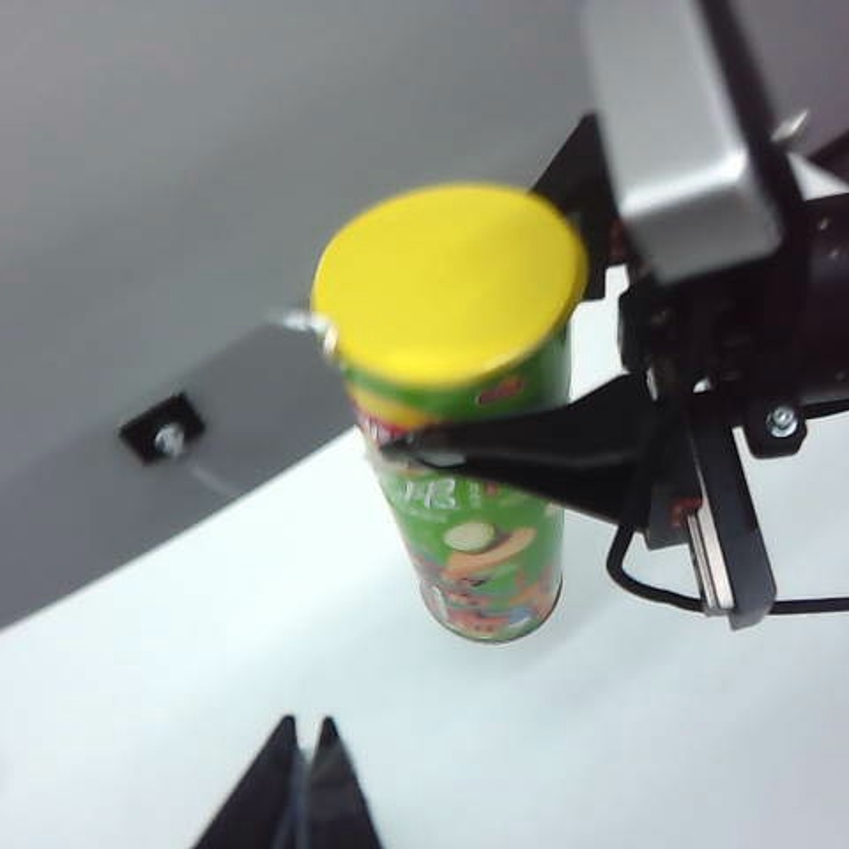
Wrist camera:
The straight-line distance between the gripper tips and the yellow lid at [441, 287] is fourteen centimetres.
